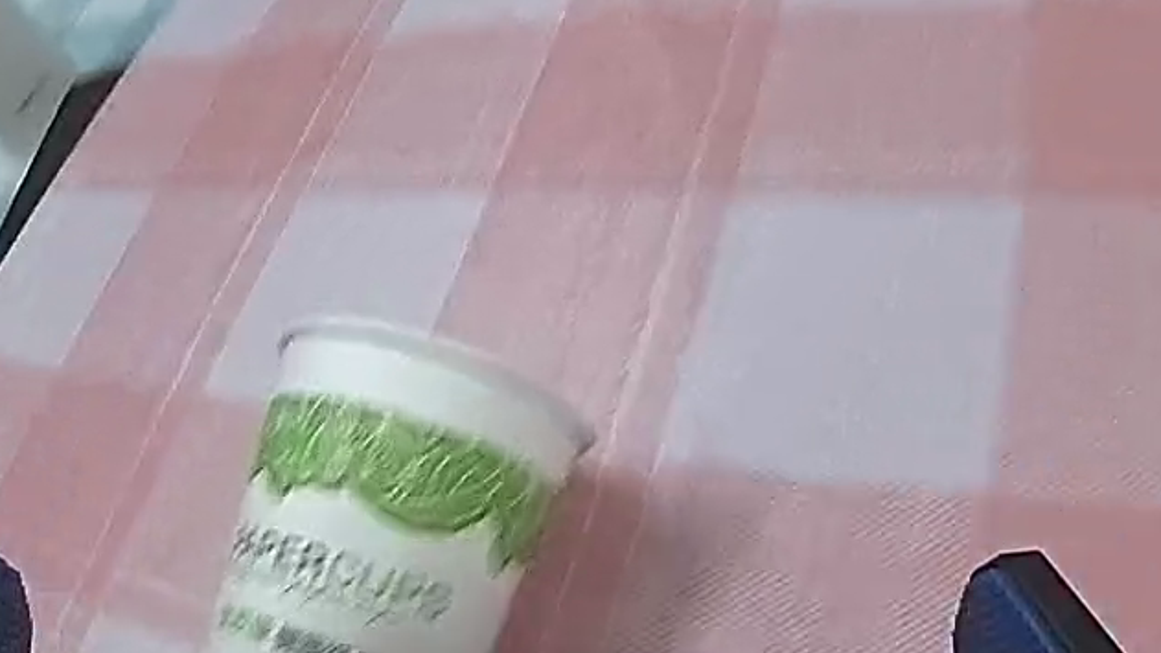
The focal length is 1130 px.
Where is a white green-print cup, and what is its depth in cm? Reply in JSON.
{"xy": [403, 479], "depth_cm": 21.3}
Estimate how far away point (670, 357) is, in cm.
27.7
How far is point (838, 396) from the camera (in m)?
0.25
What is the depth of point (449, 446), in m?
0.21
